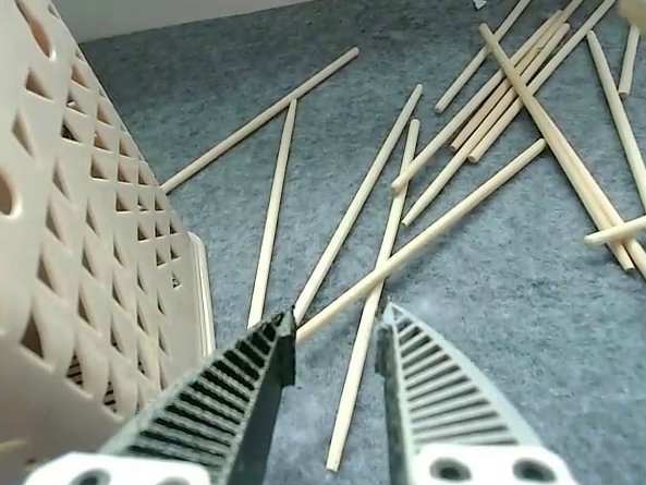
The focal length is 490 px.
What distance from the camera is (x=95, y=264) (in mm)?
134

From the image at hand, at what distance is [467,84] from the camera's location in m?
0.313

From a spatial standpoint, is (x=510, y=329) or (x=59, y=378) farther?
(x=510, y=329)

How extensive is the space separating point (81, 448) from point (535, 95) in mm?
293

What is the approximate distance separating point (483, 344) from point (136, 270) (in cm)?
13.9

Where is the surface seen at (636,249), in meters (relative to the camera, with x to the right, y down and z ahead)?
(0.139, 0.003, 0.223)

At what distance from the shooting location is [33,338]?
0.103 metres

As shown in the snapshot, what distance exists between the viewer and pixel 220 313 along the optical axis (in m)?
0.222

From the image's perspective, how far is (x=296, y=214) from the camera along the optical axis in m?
0.260

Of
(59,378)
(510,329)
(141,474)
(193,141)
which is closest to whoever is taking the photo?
(141,474)

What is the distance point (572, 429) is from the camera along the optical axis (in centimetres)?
18.6

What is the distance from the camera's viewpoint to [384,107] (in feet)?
1.002

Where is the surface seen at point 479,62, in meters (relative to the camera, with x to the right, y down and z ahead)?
(0.101, -0.116, 0.322)

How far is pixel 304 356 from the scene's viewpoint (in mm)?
211

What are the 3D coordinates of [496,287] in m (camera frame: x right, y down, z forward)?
(0.077, 0.020, 0.223)

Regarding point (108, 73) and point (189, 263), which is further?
point (108, 73)

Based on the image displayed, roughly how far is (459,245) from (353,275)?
53 mm

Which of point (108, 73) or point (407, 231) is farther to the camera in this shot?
point (108, 73)

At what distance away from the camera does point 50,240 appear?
0.378ft

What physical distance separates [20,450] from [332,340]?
0.128 metres

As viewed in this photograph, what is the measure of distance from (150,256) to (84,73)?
2.61 inches

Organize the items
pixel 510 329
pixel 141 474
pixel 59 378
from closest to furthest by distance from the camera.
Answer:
pixel 141 474, pixel 59 378, pixel 510 329
